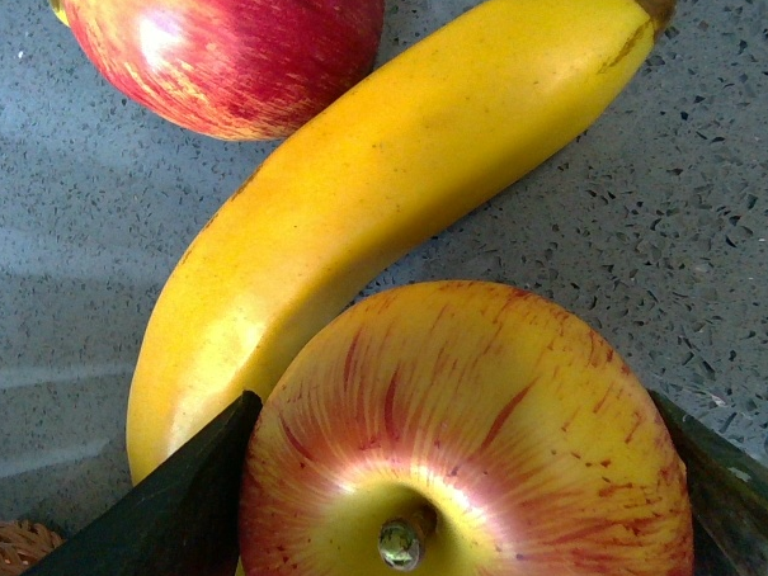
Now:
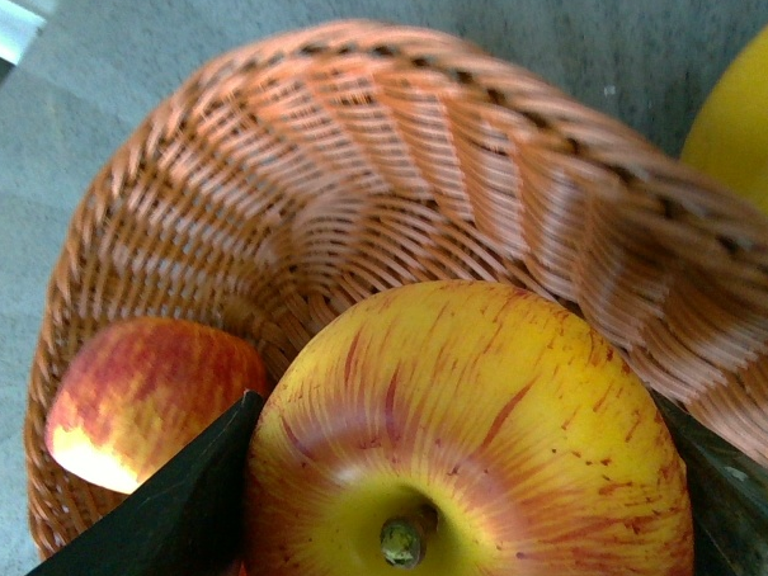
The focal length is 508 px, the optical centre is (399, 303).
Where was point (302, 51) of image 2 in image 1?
out of view
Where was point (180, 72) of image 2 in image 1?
out of view
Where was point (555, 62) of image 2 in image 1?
[87, 348]
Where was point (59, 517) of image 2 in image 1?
out of view
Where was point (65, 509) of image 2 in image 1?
out of view
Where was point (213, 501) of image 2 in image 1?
on the gripper
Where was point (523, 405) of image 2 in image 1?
moved
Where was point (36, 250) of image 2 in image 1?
out of view
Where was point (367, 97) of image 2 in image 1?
out of view
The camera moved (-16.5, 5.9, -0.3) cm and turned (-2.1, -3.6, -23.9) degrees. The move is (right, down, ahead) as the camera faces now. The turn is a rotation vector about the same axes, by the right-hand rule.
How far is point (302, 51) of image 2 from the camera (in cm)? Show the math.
Same point in image 1: out of view, so can't triangulate
Depth by eye ≈ 16.1 cm
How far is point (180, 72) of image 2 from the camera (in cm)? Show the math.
Same point in image 1: out of view, so can't triangulate
Depth by eye ≈ 30.9 cm
